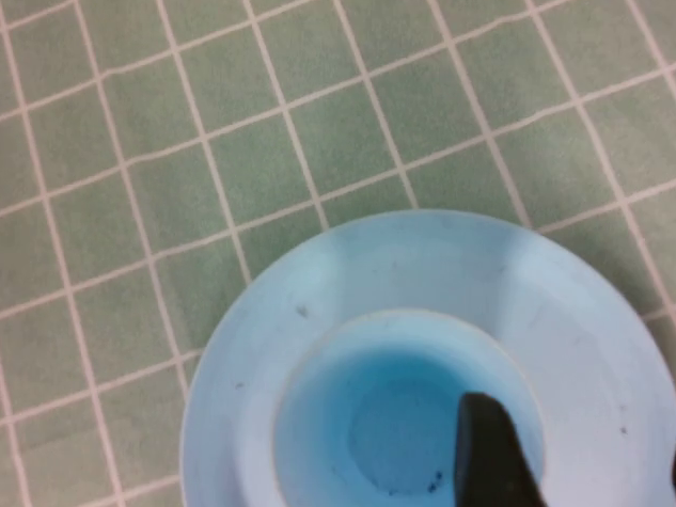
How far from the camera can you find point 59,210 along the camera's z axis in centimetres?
29.2

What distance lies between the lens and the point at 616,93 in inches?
10.67

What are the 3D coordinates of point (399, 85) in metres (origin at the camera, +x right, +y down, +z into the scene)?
(0.027, -0.073, 0.283)

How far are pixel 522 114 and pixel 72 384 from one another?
0.223m

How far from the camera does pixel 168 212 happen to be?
0.285 metres

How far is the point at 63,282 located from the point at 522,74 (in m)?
0.219

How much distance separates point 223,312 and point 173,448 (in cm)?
5.9

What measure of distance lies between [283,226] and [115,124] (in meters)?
0.093

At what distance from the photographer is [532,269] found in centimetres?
25.4

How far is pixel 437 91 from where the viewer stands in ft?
0.920

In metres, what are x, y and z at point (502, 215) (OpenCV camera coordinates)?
(0.068, -0.016, 0.267)

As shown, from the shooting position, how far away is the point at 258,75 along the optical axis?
29.2 cm

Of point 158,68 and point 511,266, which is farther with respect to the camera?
point 158,68

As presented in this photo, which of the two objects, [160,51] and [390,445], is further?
[160,51]

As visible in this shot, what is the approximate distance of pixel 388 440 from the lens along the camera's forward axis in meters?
0.252

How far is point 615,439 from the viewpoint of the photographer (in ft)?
0.806

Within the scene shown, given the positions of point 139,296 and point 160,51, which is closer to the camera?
point 139,296

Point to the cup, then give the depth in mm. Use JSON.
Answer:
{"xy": [391, 424], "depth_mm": 253}
